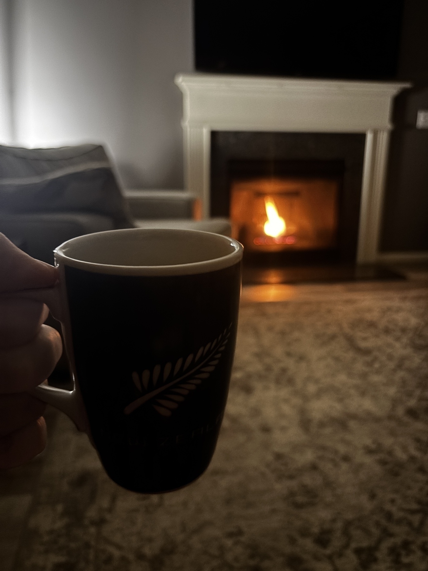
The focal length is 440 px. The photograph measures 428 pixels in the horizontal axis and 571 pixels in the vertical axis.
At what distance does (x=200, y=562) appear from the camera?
0.49 metres

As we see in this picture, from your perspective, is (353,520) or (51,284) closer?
(51,284)

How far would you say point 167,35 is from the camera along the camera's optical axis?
99.8 inches

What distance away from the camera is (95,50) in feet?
8.27

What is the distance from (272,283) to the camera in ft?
7.85

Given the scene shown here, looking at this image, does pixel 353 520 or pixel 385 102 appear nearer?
pixel 353 520

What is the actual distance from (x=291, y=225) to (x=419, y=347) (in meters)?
1.83

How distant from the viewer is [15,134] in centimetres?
268

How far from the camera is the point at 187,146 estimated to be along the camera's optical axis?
262 centimetres

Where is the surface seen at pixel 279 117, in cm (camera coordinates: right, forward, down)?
(39, 262, -101)

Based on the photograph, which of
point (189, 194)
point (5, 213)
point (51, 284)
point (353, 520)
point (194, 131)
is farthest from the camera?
point (194, 131)

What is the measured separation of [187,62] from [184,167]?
0.60m

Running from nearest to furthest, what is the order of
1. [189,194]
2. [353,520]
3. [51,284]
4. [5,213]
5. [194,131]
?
1. [51,284]
2. [353,520]
3. [5,213]
4. [189,194]
5. [194,131]

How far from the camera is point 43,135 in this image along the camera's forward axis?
8.54 feet

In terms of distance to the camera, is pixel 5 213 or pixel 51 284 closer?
pixel 51 284

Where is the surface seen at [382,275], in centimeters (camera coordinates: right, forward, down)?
(101, 263, -6)

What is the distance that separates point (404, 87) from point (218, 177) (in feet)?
4.15

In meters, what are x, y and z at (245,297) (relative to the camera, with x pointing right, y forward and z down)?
(0.15, 2.05, 0.06)

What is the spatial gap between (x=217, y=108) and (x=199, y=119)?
0.40 feet

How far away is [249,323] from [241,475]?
0.88 meters

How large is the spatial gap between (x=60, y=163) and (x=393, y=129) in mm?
2194

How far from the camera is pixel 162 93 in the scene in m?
2.60

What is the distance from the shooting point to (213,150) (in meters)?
2.65
